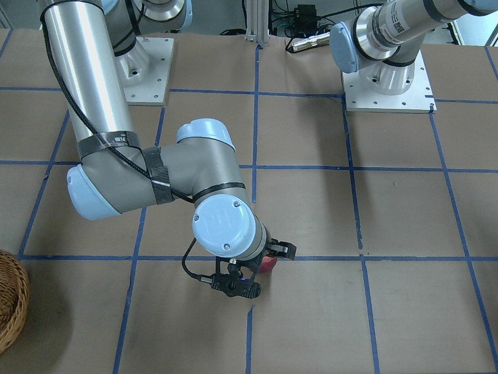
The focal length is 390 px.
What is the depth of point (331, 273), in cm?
84.4
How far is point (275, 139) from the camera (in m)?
1.018
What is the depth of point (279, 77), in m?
1.131
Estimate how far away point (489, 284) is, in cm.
84.9
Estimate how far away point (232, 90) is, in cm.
109.3
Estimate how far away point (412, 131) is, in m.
1.049
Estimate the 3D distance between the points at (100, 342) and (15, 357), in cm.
15.2
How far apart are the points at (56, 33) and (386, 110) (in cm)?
81.1
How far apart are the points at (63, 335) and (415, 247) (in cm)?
74.7
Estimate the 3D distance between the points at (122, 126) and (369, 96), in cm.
74.5
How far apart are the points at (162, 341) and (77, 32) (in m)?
0.552
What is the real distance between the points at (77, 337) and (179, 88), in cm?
66.9
